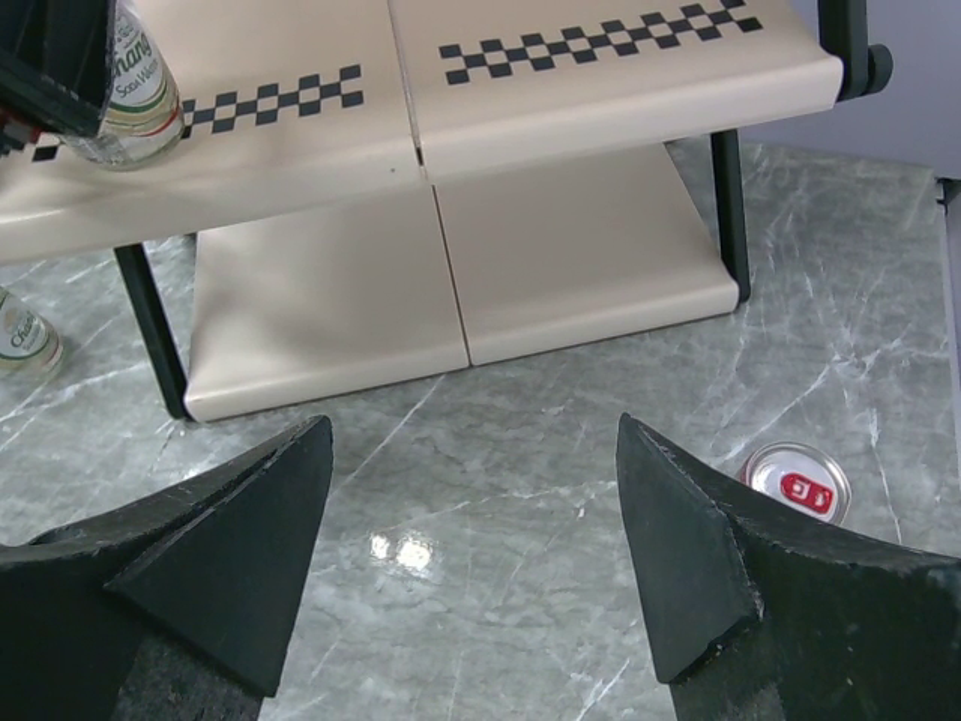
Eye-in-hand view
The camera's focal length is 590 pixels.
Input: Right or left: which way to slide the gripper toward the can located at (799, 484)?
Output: right
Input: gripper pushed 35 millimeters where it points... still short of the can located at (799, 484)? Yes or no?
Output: Yes
